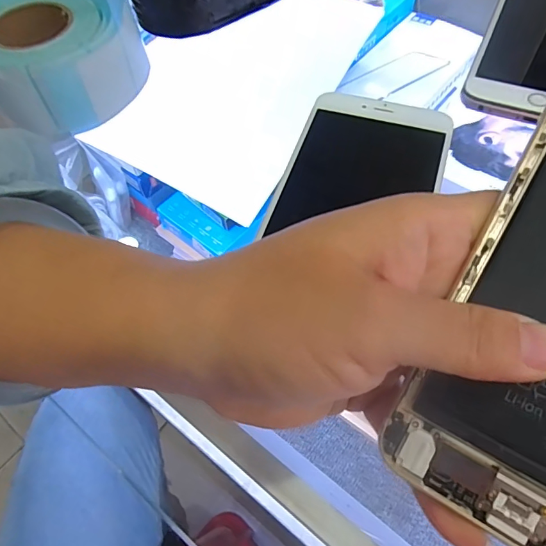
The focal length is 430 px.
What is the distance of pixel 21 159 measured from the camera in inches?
6.88

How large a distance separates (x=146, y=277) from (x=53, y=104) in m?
0.165

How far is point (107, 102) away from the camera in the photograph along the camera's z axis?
24.6 centimetres

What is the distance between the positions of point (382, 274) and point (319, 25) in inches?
16.96

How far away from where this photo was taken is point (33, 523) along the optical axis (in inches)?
16.90

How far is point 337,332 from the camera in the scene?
96 mm

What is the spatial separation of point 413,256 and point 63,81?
204 millimetres

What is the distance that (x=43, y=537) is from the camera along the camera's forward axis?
420 millimetres

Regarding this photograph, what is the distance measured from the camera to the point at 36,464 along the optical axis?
1.503 feet

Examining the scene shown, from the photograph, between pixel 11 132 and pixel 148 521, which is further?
pixel 148 521

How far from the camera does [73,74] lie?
0.726 ft

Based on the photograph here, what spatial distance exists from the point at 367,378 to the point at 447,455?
40 millimetres

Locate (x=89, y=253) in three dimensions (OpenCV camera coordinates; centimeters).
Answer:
(-5.5, -0.6, 13.0)

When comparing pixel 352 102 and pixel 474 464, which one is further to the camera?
pixel 352 102

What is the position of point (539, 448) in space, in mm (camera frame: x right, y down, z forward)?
(70, 46, 111)

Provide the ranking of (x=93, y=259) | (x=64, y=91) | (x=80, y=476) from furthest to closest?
(x=80, y=476), (x=64, y=91), (x=93, y=259)

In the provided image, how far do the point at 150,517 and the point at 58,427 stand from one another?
0.468ft

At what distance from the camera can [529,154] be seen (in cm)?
12.0

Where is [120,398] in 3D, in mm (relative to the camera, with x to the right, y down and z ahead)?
(-189, 157, 526)

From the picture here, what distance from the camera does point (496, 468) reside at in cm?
11.4

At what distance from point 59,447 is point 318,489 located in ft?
1.331

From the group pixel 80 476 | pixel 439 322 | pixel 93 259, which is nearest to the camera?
pixel 439 322

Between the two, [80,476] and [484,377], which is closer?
[484,377]
